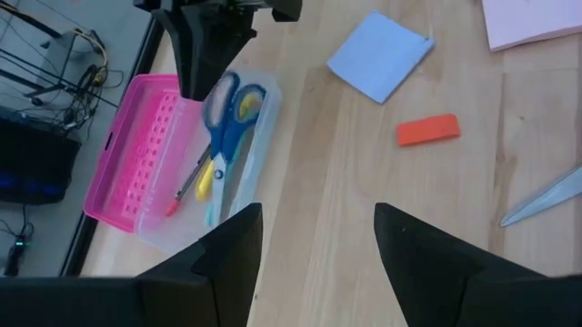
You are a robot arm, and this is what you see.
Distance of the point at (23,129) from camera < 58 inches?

no

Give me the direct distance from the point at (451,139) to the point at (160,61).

17.7 inches

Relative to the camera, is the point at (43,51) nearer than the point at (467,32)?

no

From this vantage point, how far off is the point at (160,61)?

19.0 inches

